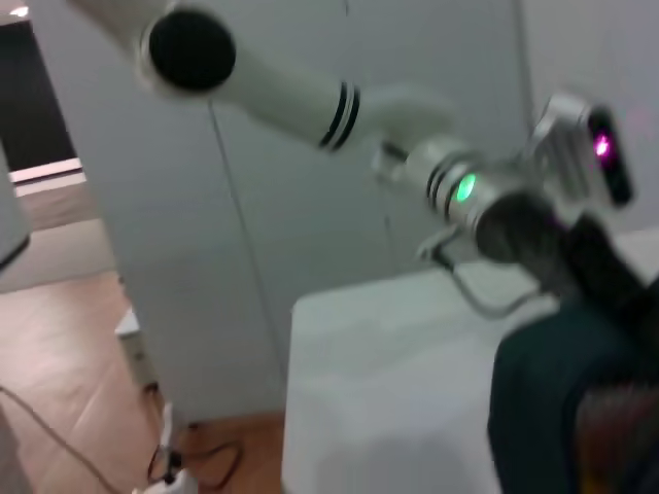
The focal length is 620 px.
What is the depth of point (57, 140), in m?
5.033
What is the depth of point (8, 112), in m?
4.955
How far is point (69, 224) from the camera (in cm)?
486.7
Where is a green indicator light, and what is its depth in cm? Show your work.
Pixel: (467, 182)
Opposite edges: (459, 200), (472, 174)
Size in pixels = sqrt((472 - 459)**2 + (200 - 174)**2) = 29 px
True size ~ 2.2 cm
Depth = focal length * true size / size in pixels = 620 * 2.2 / 29 = 47.0 cm
